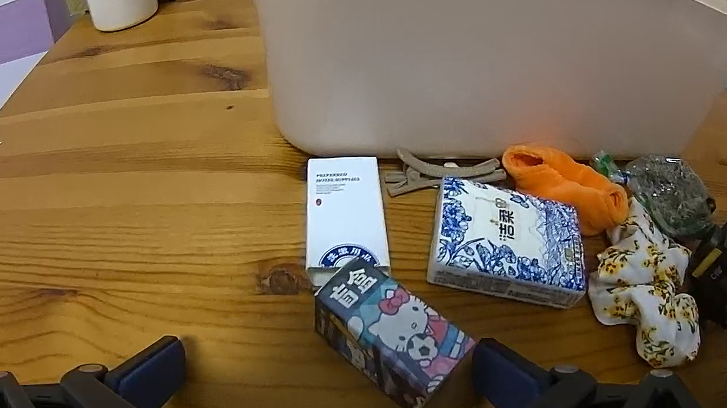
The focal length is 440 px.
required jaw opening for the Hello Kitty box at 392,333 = 31 millimetres
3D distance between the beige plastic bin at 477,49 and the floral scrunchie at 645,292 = 119 millimetres
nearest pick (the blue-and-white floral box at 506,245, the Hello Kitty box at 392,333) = the Hello Kitty box
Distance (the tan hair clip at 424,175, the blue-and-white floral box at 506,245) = 61 millimetres
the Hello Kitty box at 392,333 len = 51 millimetres
